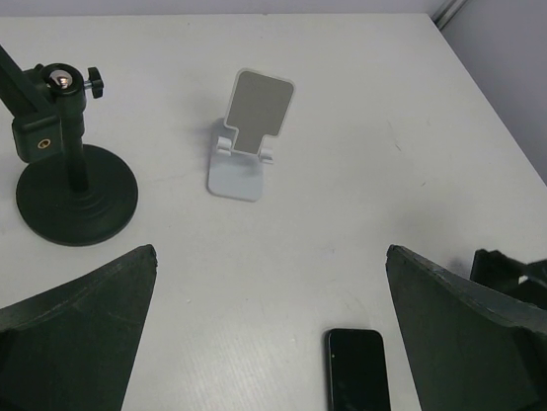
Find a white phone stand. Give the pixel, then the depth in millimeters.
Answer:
[251, 134], 433 millimeters

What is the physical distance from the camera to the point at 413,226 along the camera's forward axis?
54.1 cm

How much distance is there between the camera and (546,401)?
62mm

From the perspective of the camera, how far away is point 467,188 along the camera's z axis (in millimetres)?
616

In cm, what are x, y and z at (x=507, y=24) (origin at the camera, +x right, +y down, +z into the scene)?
(44.8, -34.7, 73.6)

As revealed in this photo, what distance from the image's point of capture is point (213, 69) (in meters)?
0.535

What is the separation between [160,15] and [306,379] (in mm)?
509

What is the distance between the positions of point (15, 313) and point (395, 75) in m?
0.700

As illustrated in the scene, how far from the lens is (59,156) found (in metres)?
0.388

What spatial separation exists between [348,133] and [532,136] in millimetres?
432

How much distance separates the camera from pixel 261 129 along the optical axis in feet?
1.410

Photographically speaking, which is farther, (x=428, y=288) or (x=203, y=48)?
(x=203, y=48)

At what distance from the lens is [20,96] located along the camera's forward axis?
226 millimetres

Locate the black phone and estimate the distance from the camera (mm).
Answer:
(359, 385), 409 mm

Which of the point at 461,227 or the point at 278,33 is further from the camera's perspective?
the point at 278,33

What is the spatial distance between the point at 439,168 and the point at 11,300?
0.586 m

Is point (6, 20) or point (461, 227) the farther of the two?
point (461, 227)

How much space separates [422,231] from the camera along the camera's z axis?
54.2 centimetres

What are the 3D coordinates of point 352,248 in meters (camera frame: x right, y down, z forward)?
(0.100, 0.054, 0.489)

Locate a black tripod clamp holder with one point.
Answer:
[65, 164]
